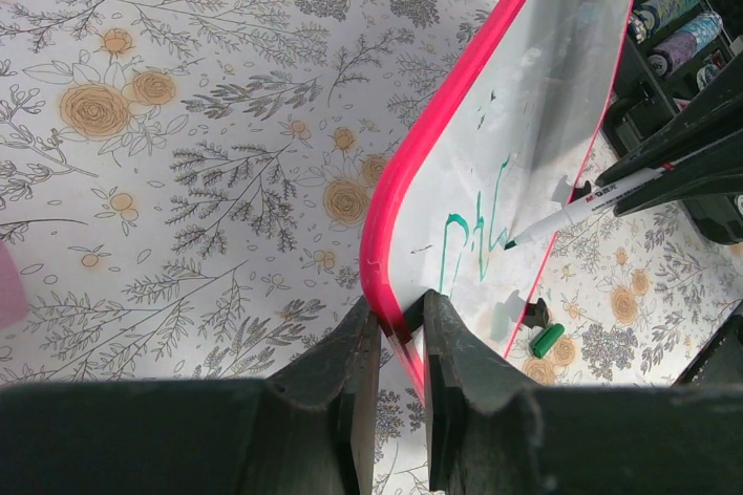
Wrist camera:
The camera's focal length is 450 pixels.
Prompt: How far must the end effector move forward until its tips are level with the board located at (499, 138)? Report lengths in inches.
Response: That'd be 2.2 inches.

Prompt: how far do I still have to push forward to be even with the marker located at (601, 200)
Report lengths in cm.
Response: Estimated 7.3 centimeters.

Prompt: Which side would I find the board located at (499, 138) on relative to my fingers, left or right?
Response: Should be right.

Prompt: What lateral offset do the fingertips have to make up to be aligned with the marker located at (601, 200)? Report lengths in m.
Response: Roughly 0.092 meters right.

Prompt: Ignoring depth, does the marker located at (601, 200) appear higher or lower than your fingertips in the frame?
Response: The marker located at (601, 200) is higher in the frame.

